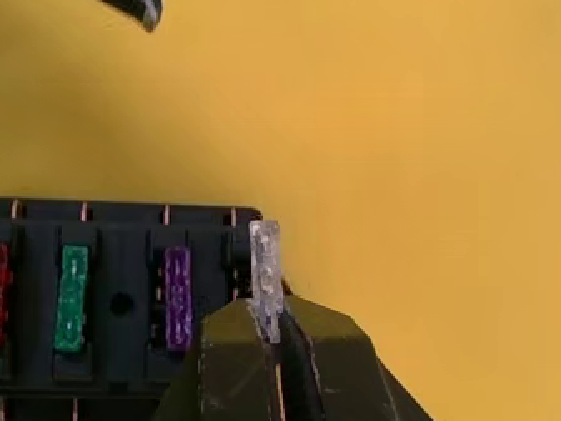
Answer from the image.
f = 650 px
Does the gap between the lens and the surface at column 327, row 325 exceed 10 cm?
no
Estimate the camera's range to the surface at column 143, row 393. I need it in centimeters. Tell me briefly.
13.4 cm, roughly.
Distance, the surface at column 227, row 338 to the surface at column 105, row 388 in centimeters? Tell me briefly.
roughly 6.3 cm
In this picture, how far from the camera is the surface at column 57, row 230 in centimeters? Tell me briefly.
The camera is 13.9 cm from the surface at column 57, row 230.
